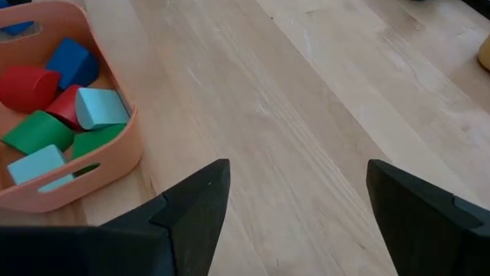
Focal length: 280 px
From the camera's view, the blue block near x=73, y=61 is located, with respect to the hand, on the left.
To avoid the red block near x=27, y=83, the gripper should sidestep right.
